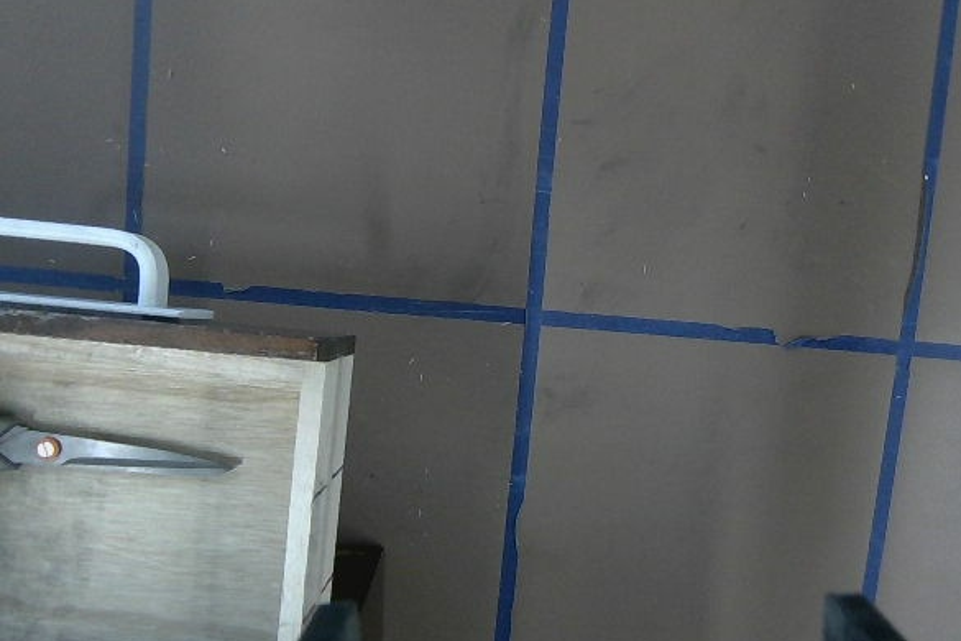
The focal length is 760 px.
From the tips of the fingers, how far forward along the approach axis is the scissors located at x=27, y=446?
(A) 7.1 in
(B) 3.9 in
(A) 7.1 in
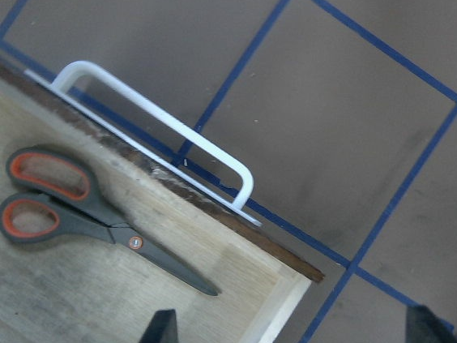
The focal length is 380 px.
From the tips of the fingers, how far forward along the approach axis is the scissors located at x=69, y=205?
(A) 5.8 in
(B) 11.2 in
(A) 5.8 in
